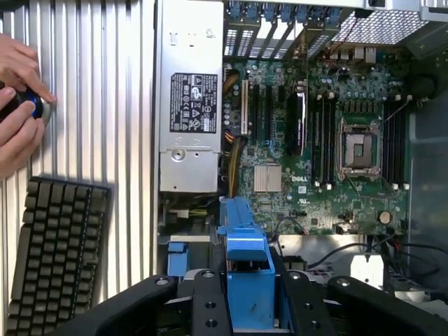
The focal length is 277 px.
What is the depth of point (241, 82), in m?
0.444
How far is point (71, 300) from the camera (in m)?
0.427
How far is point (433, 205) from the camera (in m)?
0.418
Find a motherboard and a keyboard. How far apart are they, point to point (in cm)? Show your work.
Motherboard: pixel (329, 160), depth ≈ 45.3 cm
Keyboard: pixel (56, 252), depth ≈ 42.8 cm
Difference in the image plane ≈ 46.0 cm
Depth difference = 45.3 - 42.8 = 2.5 cm
Total distance = √(difference in the image plane² + depth difference²) = √(46.0² + 2.5²) = 46.1 cm
